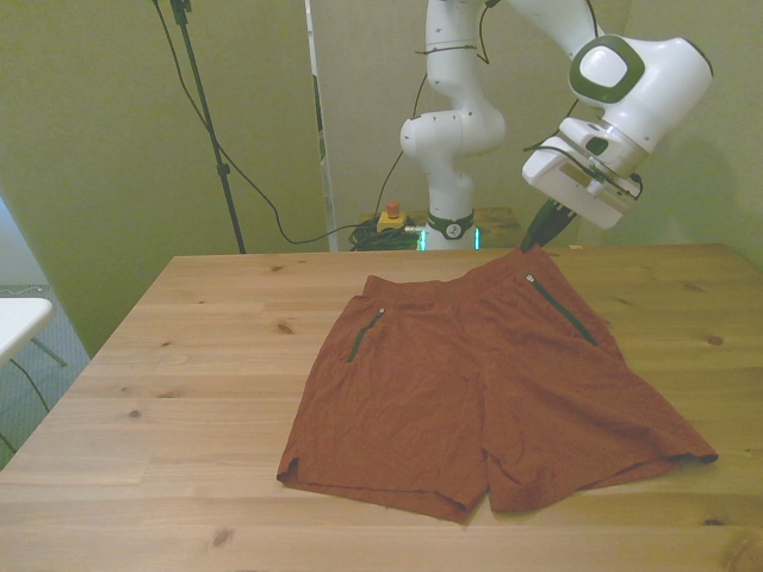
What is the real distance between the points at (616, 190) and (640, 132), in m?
0.101
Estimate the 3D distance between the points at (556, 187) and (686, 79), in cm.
20.2
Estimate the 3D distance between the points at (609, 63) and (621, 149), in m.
0.119
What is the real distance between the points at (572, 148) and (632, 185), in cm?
15.6
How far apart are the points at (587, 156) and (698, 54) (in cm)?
17.2
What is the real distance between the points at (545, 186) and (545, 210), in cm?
6.4
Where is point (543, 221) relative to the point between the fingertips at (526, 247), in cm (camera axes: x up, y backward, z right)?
3.9, 3.9, 1.5
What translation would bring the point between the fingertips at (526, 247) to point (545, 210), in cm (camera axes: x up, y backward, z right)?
5.6, 4.0, 1.8
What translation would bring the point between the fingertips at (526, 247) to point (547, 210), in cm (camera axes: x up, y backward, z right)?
5.5, 4.5, 2.0
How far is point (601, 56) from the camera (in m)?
0.651
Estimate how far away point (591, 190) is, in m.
0.709
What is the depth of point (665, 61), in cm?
61.2
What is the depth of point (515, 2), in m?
0.767
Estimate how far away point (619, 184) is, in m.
0.711
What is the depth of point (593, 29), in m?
0.772
